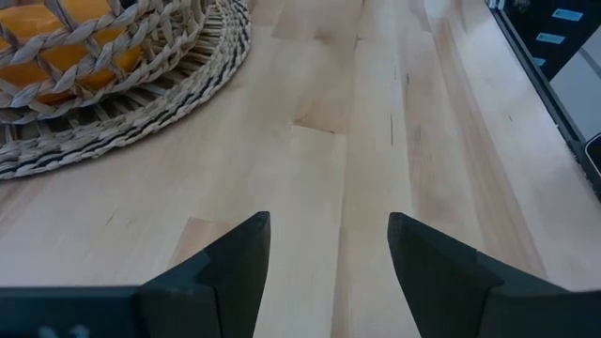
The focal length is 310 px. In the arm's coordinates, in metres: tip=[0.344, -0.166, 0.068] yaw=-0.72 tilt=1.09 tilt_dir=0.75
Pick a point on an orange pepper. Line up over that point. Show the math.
Orange pepper: at (30, 73)
Where the gripper would land: (298, 295)
Gap right in the image ≈ -0.158 m
Gap up in the image ≈ 0.092 m
Image right, in the arm's axes = (cos(yaw), sin(yaw)) = (cos(-0.72), sin(-0.72)) = (0.752, -0.659)
Image up, in the arm's axes = (-sin(yaw), cos(yaw)) = (0.659, 0.752)
Move = gap right × image right + gap up × image up = -0.158 × (0.752, -0.659) + 0.092 × (0.659, 0.752) = (-0.058, 0.173) m
New position = tip + move = (0.344, -0.166) + (-0.058, 0.173) = (0.286, 0.007) m
Length of the move = √((-0.058)² + 0.173²) = 0.182 m
Already lined up (within 0.02 m)? 0.182 ≥ 0.02, so no
